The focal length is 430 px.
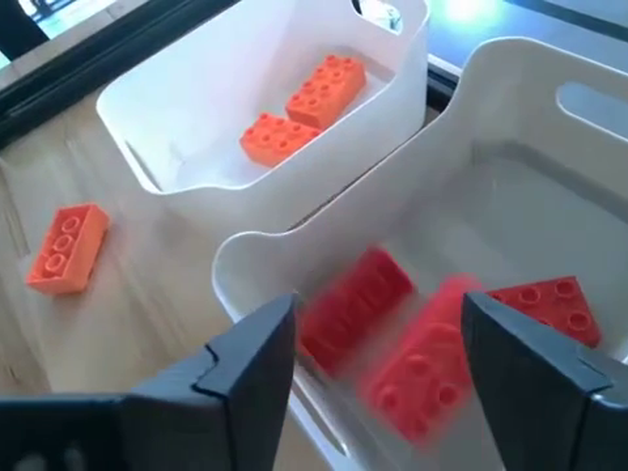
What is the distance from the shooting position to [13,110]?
461 millimetres

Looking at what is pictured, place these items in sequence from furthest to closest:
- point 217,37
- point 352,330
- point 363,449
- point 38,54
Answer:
point 38,54 > point 217,37 > point 352,330 > point 363,449

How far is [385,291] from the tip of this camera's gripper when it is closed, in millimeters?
123

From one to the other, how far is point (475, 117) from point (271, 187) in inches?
4.94

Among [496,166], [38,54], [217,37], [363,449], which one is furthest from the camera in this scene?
[38,54]

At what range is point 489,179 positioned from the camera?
0.857 ft

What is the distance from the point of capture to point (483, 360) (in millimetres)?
88

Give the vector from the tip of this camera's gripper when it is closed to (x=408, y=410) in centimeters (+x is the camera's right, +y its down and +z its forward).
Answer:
(2.2, 5.5, 6.7)

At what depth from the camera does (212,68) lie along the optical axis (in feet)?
1.208

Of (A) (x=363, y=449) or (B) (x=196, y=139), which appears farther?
(B) (x=196, y=139)

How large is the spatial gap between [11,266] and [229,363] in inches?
14.23

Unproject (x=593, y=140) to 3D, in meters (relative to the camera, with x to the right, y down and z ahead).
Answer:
(0.143, -0.049, 0.207)

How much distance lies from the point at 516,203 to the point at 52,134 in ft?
1.451

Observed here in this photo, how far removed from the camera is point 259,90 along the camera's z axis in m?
0.381

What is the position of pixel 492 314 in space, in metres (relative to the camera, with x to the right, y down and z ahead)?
(0.037, 0.017, 0.086)

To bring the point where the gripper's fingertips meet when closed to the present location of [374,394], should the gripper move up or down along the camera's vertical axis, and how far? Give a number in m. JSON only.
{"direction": "down", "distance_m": 0.050}

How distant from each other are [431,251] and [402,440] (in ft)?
0.338

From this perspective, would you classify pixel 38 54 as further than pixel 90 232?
Yes

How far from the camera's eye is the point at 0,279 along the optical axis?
34.6 cm

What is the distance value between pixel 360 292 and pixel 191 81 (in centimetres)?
23.5

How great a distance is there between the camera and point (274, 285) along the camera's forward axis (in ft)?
0.735

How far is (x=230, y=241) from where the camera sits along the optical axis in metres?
0.190

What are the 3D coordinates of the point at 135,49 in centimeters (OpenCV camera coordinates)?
(-19.8, -20.8, 48.6)

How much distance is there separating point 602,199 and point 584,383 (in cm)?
20.8

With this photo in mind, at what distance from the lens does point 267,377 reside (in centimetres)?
8.0

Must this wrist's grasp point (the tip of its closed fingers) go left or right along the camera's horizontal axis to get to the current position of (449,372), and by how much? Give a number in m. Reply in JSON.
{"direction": "right", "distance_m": 0.042}

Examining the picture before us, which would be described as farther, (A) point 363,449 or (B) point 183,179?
(B) point 183,179
